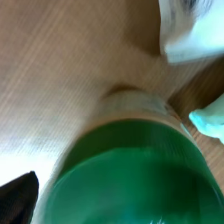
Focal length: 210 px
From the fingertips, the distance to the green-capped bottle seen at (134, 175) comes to three centimetres.
